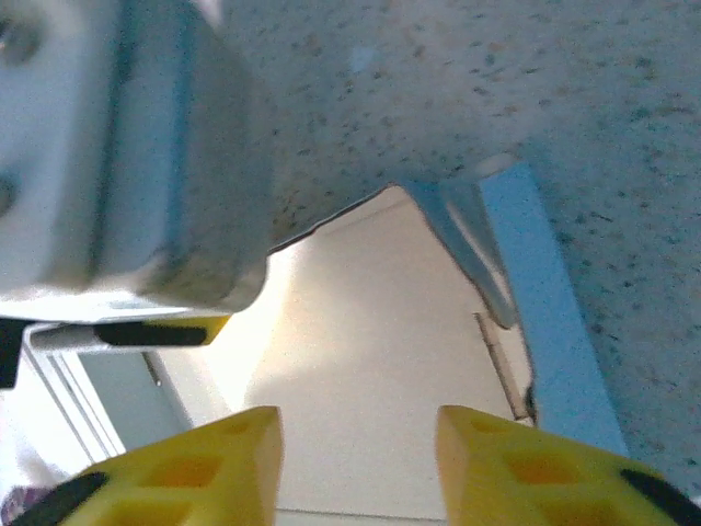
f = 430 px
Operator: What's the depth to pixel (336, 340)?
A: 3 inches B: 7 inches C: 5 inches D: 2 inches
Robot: B: 7 inches
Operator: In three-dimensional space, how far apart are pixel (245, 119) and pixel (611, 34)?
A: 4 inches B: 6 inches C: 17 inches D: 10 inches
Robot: A: 4 inches
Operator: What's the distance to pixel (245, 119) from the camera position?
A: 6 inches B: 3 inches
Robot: B: 3 inches
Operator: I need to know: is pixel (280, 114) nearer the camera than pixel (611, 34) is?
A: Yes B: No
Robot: B: No
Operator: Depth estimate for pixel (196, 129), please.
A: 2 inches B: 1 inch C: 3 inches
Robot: A: 2 inches
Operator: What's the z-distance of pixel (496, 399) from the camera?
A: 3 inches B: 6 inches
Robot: B: 6 inches
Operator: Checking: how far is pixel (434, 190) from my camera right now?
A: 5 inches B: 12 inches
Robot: A: 5 inches
